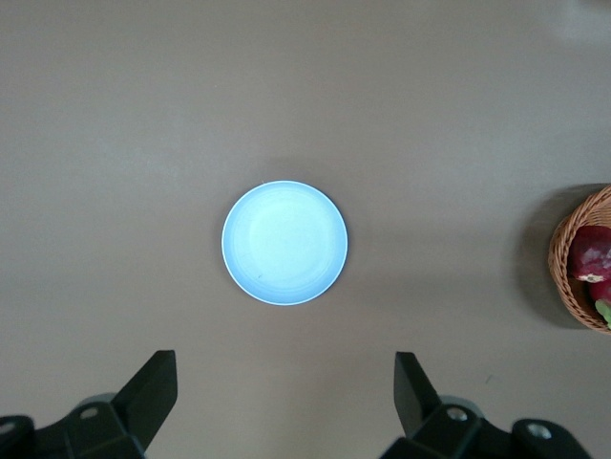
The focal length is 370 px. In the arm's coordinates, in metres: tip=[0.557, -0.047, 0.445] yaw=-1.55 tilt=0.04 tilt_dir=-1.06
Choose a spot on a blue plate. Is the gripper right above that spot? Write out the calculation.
Blue plate: pixel (284, 244)
Where the gripper would land: (294, 252)
Error right in the picture ≈ -0.016 m
Error up in the picture ≈ 0.014 m
Picture right, in the arm's axes = (cos(yaw), sin(yaw)) = (cos(-1.55), sin(-1.55)) = (0.021, -1.000)
Picture up, in the arm's axes = (-sin(yaw), cos(yaw)) = (1.000, 0.021)
Move = error right · picture right + error up · picture up = -0.016 · (0.021, -1.000) + 0.014 · (1.000, 0.021) = (0.014, 0.016) m
New position = tip + move = (0.557, -0.047) + (0.014, 0.016) = (0.571, -0.031) m
Length of the move = √(0.014² + 0.016²) = 0.021 m
Lined up (within 0.02 m)? 0.021 ≥ 0.02, so no
